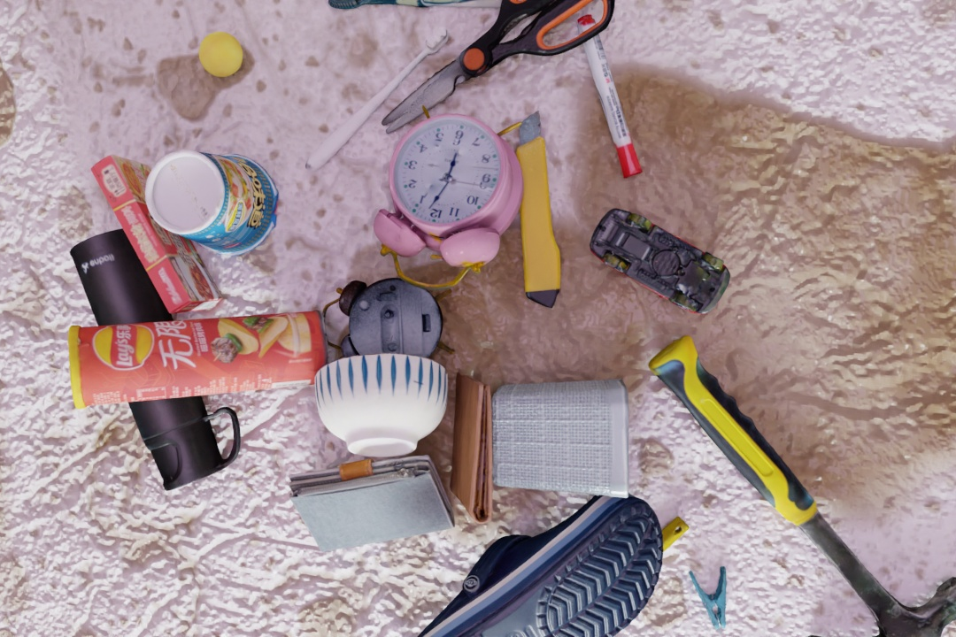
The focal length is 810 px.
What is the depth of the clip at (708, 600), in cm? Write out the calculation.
Edge pixels: (690, 571), (723, 628)
Actual span across the view ≈ 5.8 cm
Span in the image = √((723 − 690)² + (628 − 571)²) = 66 px
Distance from the camera = focal length × actual span / span in the image = 810 × 5.8 / 66 = 71.2 cm
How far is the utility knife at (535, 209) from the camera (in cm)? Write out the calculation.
Edge pixels: (531, 114), (545, 306)
Actual span across the view ≈ 17.2 cm
Span in the image = √((545 − 531)² + (306 − 114)²) = 193 px
Distance from the camera = focal length × actual span / span in the image = 810 × 17.2 / 193 = 72.2 cm
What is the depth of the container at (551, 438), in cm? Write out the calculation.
Edge pixels: (492, 438), (628, 438)
Actual span across the view ≈ 11.6 cm
Span in the image = 628 − 492 = 136 px
Distance from the camera = focal length × actual span / span in the image = 810 × 11.6 / 136 = 69.1 cm
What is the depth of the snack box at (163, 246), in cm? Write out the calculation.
Edge pixels: (112, 154), (198, 309)
Actual span across the view ≈ 16.5 cm
Span in the image = √((198 − 112)² + (309 − 154)²) = 177 px
Distance from the camera = focal length × actual span / span in the image = 810 × 16.5 / 177 = 75.5 cm
